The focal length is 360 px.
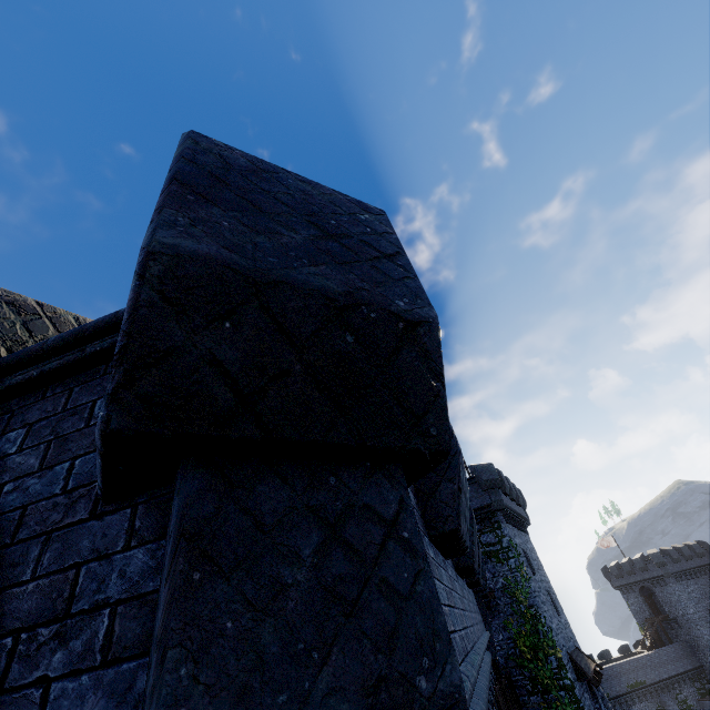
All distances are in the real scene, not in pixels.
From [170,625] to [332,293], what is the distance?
1.22 metres

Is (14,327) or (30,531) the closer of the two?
(30,531)

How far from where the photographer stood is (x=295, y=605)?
3.39ft

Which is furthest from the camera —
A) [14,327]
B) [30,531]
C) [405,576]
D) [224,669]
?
[14,327]

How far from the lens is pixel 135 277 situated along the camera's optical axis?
1215 mm

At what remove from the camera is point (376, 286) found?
1769 mm

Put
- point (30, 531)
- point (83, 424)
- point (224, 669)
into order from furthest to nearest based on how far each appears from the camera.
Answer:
point (83, 424)
point (30, 531)
point (224, 669)

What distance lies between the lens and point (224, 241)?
144cm

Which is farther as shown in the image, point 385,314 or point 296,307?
point 385,314

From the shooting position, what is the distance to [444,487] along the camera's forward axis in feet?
10.2

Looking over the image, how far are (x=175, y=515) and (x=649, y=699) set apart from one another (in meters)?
70.3

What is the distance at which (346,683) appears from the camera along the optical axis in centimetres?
97

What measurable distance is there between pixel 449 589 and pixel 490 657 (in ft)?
21.5

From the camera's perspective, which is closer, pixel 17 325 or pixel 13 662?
pixel 13 662

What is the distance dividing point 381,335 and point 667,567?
7383cm

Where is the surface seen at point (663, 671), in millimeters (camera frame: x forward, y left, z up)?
(45625, -39708, -40706)

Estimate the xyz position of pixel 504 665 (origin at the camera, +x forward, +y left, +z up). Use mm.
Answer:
(21172, -8899, -18492)

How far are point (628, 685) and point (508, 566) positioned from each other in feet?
136

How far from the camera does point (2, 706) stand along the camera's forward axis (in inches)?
40.7

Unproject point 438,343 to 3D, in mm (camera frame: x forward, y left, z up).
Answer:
(1797, -424, 59)

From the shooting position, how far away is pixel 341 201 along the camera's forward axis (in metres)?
2.30

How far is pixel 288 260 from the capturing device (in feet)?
5.13

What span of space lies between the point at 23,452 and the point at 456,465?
2952 mm
